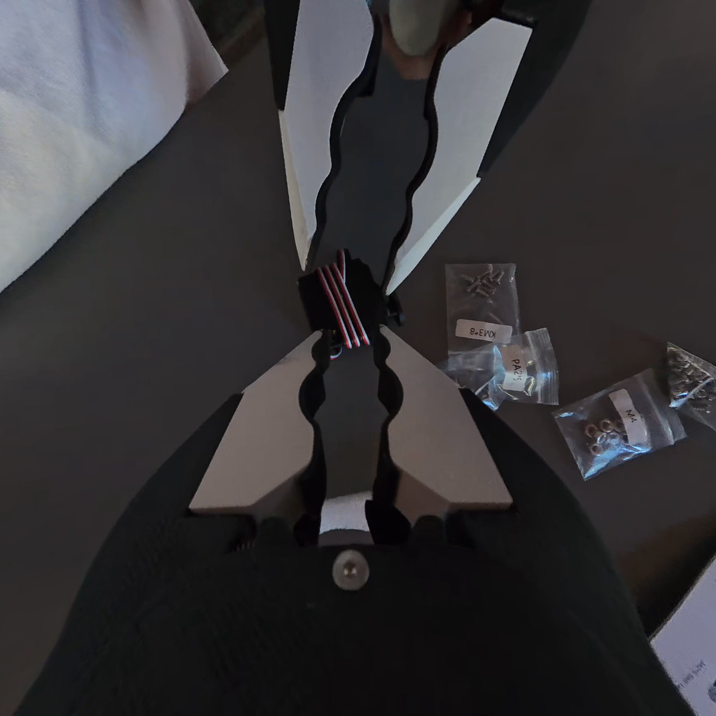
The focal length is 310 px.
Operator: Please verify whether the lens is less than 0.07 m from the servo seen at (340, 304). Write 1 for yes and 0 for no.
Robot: 0
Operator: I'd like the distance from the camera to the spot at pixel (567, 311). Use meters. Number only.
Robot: 0.175
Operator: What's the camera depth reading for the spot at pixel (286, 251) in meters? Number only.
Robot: 0.185
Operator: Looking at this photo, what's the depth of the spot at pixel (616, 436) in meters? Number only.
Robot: 0.169
